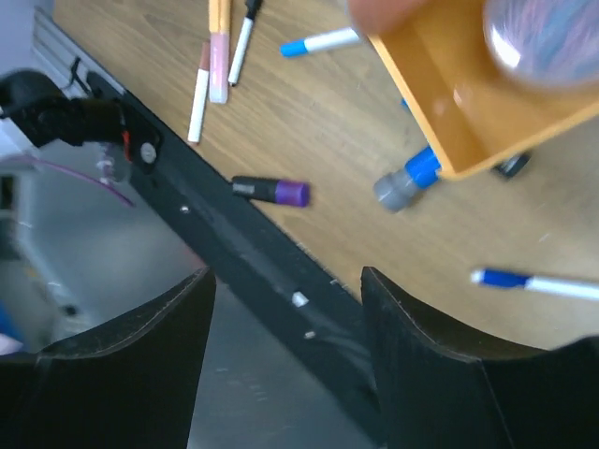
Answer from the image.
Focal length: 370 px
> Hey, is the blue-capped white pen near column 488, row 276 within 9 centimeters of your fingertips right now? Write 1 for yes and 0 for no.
0
